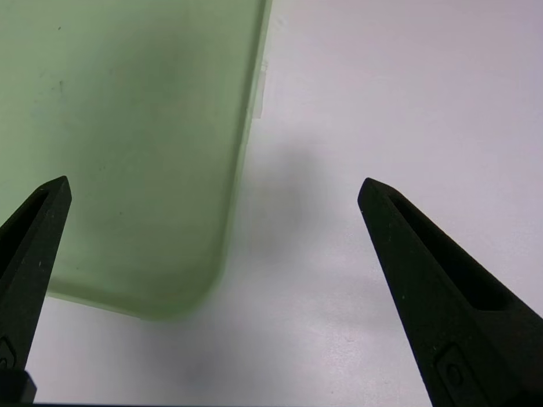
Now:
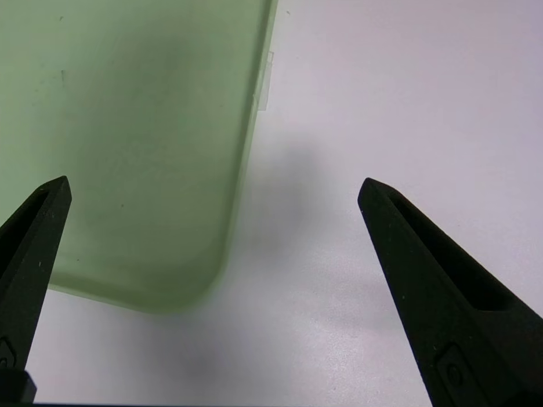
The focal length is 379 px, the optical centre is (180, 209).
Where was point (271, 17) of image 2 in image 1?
[265, 22]
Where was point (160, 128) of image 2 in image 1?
[156, 135]
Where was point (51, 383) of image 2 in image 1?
[54, 387]
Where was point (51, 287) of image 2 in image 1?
[51, 292]
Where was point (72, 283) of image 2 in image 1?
[72, 290]
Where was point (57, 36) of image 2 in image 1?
[53, 44]
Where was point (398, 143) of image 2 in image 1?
[393, 146]
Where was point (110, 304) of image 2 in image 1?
[109, 309]
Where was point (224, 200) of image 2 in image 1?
[221, 205]
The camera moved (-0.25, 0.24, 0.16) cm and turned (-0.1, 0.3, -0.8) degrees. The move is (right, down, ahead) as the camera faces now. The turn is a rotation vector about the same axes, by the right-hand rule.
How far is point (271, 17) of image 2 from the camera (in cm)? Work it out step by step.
In image 1: (265, 22)
Lens distortion: small
With the camera's turn undone = (265, 22) rotated by (0.1, -0.3, 0.8) degrees = (266, 23)
Parallax in y = 23 − 17 = 6 px, too small to triangulate
Depth ≈ 20.2 cm
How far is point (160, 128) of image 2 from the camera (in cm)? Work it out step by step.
In image 1: (156, 135)
Lens distortion: small
With the camera's turn undone = (156, 135) rotated by (0.1, -0.3, 0.8) degrees = (155, 134)
Parallax in y = 134 − 128 = 6 px, too small to triangulate
Depth ≈ 20.5 cm
